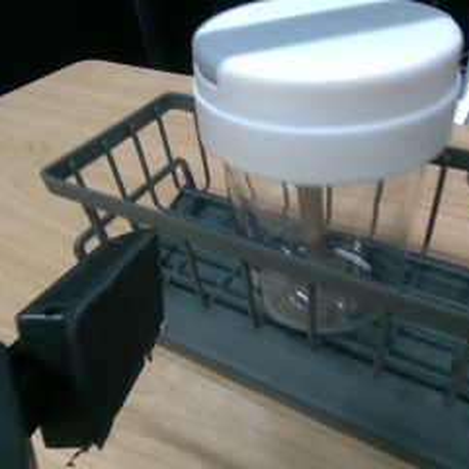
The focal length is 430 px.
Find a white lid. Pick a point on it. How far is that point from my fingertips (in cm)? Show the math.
Where the fingertips would meet: pixel (320, 258), depth ≈ 11.2 cm
White lid: pixel (329, 73), depth ≈ 10.2 cm
Ahead = object depth − fingertip depth = 10.2 − 11.2 = -1.0 cm
Right of the fingertips ≈ 0.1 cm
Down from the fingertips ≈ -4.5 cm
Total distance = √(ahead² + right² + down²) = √((-1.0)² + 0.1² + (-4.5)²) = 4.6 cm
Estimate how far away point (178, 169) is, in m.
0.37
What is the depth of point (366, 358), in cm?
20.0
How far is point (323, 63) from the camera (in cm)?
10.4
